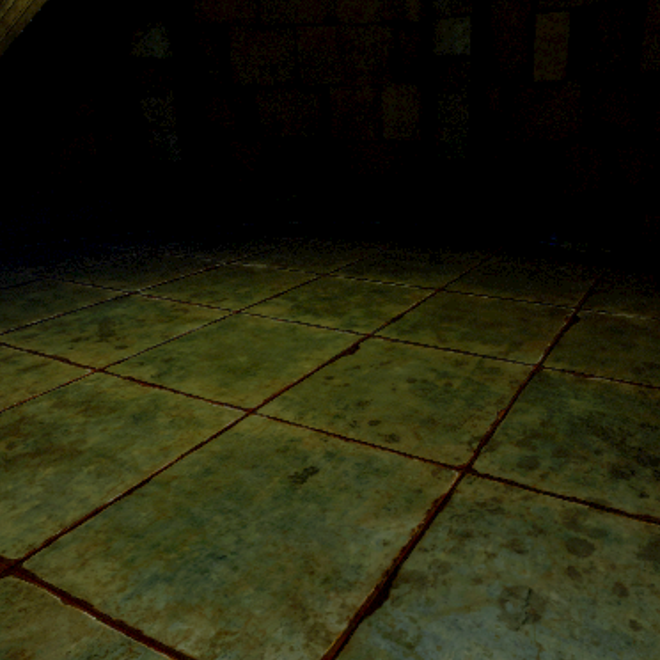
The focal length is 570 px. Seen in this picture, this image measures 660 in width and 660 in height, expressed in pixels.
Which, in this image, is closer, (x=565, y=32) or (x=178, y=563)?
(x=178, y=563)

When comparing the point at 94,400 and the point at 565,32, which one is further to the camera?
the point at 565,32

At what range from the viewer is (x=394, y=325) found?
12.7 feet

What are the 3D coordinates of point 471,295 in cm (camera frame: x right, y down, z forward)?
(113, -28, 438)

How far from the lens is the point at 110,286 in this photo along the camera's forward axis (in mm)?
5174

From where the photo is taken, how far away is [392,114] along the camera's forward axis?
21.9ft

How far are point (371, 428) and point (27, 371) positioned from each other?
6.92 feet

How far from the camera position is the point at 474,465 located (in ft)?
7.47

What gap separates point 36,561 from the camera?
80.3 inches

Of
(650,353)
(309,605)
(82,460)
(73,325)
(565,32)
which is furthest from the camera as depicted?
(565,32)

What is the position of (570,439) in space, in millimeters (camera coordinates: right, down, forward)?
(1070, 483, 2386)

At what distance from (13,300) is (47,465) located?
2788 millimetres

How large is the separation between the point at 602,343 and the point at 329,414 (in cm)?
181

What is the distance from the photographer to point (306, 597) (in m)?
1.75

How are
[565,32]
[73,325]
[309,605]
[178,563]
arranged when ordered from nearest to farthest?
[309,605] → [178,563] → [73,325] → [565,32]

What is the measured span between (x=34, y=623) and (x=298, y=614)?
754 millimetres

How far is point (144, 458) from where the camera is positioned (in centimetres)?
257

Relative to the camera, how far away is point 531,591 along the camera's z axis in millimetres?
1653

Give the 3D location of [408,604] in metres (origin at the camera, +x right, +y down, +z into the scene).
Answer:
(0.24, 0.81, 1.67)

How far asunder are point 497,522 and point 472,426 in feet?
2.15

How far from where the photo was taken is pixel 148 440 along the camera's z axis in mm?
2701

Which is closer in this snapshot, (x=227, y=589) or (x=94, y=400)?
(x=227, y=589)

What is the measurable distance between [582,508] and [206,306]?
325 centimetres
